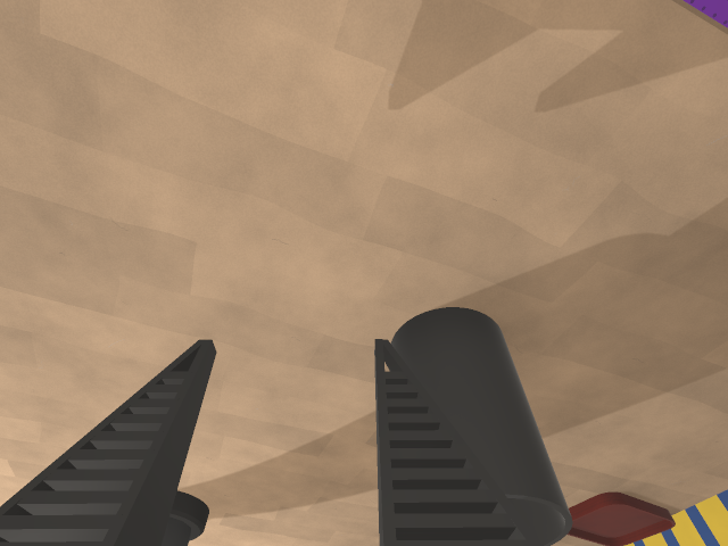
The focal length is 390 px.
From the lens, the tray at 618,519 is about 16.6 inches away.
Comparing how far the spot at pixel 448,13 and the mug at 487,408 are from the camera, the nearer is the spot at pixel 448,13.
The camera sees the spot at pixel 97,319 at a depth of 9.8 inches.
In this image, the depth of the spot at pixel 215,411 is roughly 12.2 inches.
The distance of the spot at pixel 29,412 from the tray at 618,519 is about 22.6 inches.
